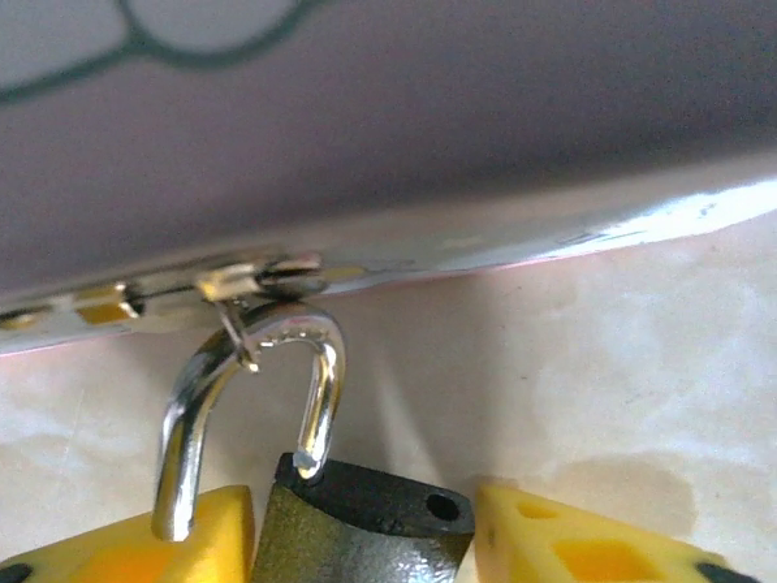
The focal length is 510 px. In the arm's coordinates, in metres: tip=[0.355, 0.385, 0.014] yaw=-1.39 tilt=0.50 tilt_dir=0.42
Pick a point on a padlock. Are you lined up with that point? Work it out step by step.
Padlock: pixel (354, 539)
Spot straight below the gripper: (364, 511)
Error right in the picture ≈ 0.000 m
Error up in the picture ≈ 0.001 m
Picture right, in the arm's axes = (cos(yaw), sin(yaw)) = (cos(-1.39), sin(-1.39)) = (0.180, -0.984)
Picture up, in the arm's axes = (-sin(yaw), cos(yaw)) = (0.984, 0.180)
Move = error right · picture right + error up · picture up = 0.000 · (0.180, -0.984) + 0.001 · (0.984, 0.180) = (0.001, 0.000) m
Goal = tip + move = (0.355, 0.385) + (0.001, 0.000) = (0.356, 0.385) m
Distance to move = √(0.001² + 0.000²) = 0.001 m
Lined up (within 0.02 m)? 0.001 < 0.02, so yes
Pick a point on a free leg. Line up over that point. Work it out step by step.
Free leg: pixel (176, 483)
Spot straight below the gripper: (364, 511)
Error right in the picture ≈ -0.018 m
Error up in the picture ≈ 0.014 m
Picture right, in the arm's axes = (cos(yaw), sin(yaw)) = (cos(-1.39), sin(-1.39)) = (0.180, -0.984)
Picture up, in the arm's axes = (-sin(yaw), cos(yaw)) = (0.984, 0.180)
Move = error right · picture right + error up · picture up = -0.018 · (0.180, -0.984) + 0.014 · (0.984, 0.180) = (0.011, 0.020) m
Goal = tip + move = (0.355, 0.385) + (0.011, 0.020) = (0.366, 0.405) m
Distance to move = √(0.011² + 0.020²) = 0.023 m
Lined up before the move (within 0.02 m)? 0.023 ≥ 0.02, so no
